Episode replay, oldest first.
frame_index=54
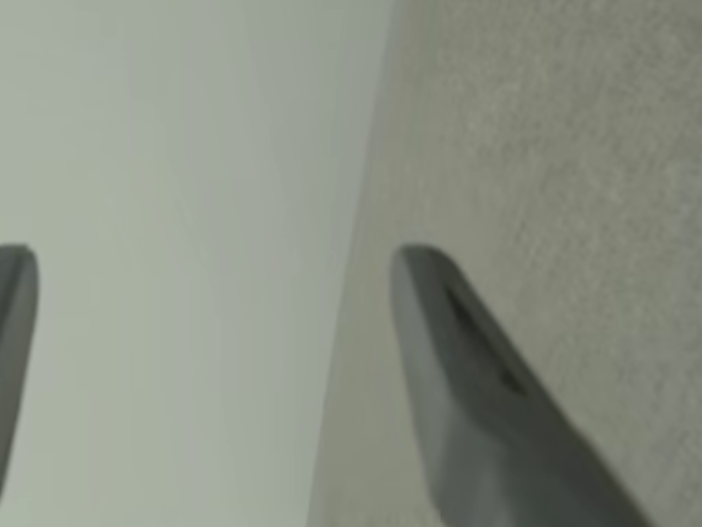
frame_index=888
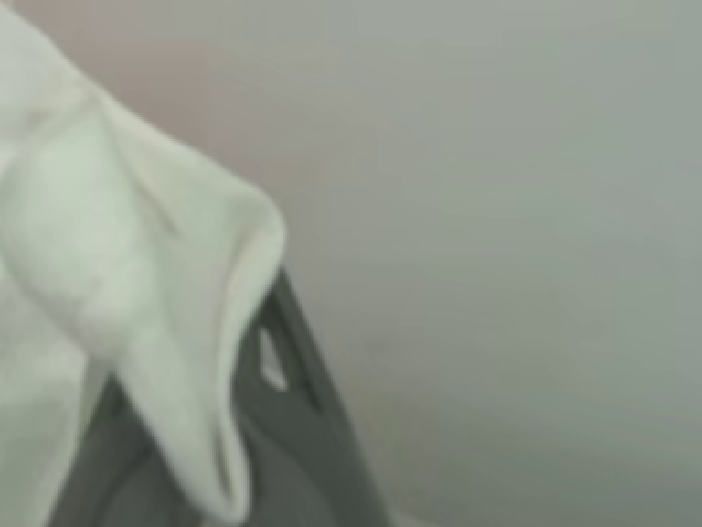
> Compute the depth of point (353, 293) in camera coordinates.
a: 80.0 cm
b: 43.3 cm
b: 43.3 cm
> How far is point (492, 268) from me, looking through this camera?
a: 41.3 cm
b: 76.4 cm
a: 41.3 cm
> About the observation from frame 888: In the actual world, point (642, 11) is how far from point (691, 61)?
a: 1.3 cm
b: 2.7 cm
b: 2.7 cm
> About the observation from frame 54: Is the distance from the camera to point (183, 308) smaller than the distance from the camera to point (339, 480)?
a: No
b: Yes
a: No
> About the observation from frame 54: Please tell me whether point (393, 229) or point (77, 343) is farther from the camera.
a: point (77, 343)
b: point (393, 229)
a: point (77, 343)
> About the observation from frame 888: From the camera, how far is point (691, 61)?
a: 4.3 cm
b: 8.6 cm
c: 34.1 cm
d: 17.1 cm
c: 34.1 cm
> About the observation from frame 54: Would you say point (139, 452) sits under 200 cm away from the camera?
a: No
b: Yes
b: Yes
